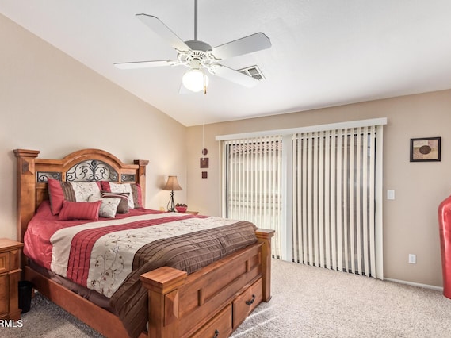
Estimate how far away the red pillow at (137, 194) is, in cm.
406.6
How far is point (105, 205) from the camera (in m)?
3.104
